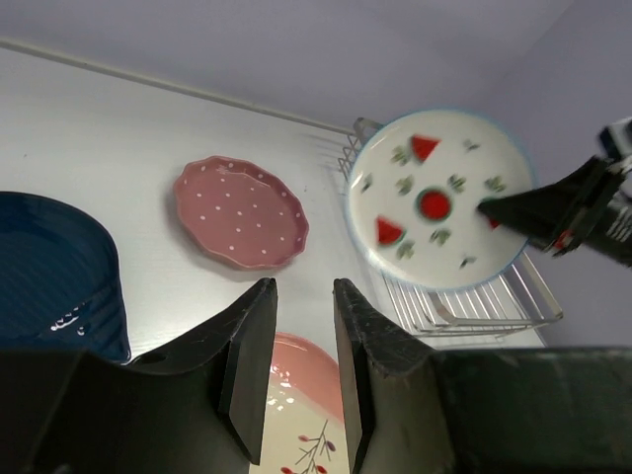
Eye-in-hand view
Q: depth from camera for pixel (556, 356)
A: Pixel (556, 356) sits 34 millimetres from the camera.
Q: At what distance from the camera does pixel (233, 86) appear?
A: The scene depth at pixel (233, 86) is 728 millimetres.
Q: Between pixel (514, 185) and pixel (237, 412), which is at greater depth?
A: Of pixel (514, 185) and pixel (237, 412), the more remote from the camera is pixel (514, 185).
